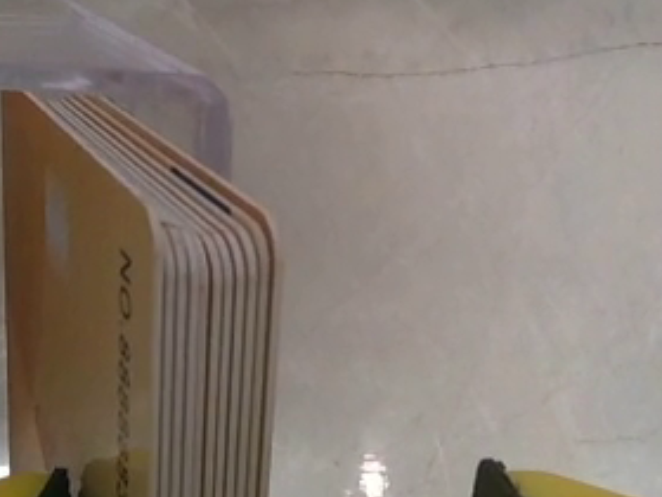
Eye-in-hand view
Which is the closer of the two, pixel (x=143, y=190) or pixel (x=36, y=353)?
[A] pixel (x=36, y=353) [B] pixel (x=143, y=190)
B
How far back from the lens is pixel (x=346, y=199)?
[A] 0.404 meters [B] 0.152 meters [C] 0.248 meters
B
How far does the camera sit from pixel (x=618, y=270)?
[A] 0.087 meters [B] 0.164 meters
B
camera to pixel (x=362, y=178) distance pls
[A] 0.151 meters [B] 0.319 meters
A
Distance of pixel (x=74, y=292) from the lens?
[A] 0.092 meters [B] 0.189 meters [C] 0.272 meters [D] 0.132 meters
A
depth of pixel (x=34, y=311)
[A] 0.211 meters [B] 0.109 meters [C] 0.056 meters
B
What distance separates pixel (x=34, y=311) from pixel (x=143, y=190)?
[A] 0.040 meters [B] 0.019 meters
A
